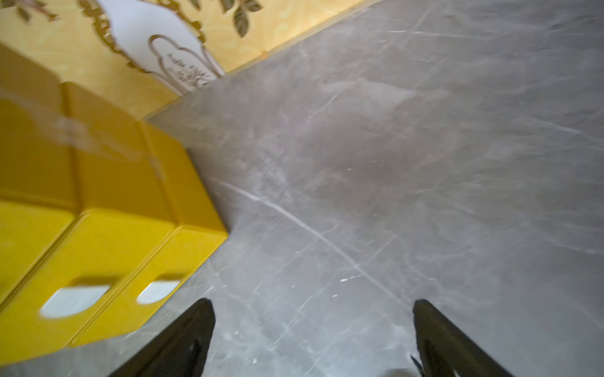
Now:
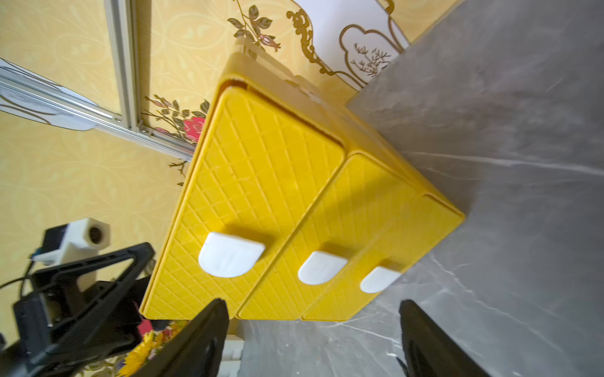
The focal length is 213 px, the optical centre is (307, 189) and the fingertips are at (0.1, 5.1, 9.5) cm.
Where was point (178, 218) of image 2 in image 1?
out of view
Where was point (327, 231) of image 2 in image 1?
[77, 268]
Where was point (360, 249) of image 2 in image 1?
[126, 273]
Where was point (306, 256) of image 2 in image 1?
[49, 295]
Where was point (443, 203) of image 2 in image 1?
[202, 230]
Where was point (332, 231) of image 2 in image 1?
[83, 267]
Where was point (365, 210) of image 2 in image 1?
[120, 246]
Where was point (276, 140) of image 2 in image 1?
out of view
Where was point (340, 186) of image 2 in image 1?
[81, 234]
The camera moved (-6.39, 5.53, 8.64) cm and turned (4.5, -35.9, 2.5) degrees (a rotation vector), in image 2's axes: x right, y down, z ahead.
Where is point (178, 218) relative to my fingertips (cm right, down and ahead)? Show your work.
In image 1: out of view, so can't triangulate
Estimated depth: about 13.1 cm
Right of the camera = (x - centre x) * depth / focal length = (178 - 307) * 13.1 / 213 = -7.9 cm
Down from the camera = (y - centre y) * depth / focal length = (218 - 189) * 13.1 / 213 = 1.8 cm
From the fingertips = (right, down, depth) - fingertips = (-7.9, 1.8, 13.1) - (0.1, 5.1, 9.5) = (-8.0, -3.3, 3.6) cm
Is that point where the fingertips would close? no
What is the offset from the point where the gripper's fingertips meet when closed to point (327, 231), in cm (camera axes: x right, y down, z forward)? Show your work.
In image 1: (77, 268)
Lens distortion: small
With the camera's turn undone = (77, 268) rotated by (-4.5, 35.9, -2.5) degrees = (265, 265)
Shift in x = 265 - 327 = -62 px
Pixels from centre = 265 - 307 = -42 px
Depth = (focal length * move right - pixels from centre * move ahead) / shift = (213 * (-6.39) - (-42) * 8.64) / (-62) = (-1361.07 - (-362.88)) / (-62) = -998.19 / (-62) = 16.1 cm
Right of the camera: about 1.5 cm
Down from the camera: about 3.0 cm
From the fingertips = (right, down, depth) - fingertips = (1.5, 3.0, 16.1) - (0.1, 5.1, 9.5) = (1.4, -2.1, 6.6) cm
Is that point where the fingertips would close? no
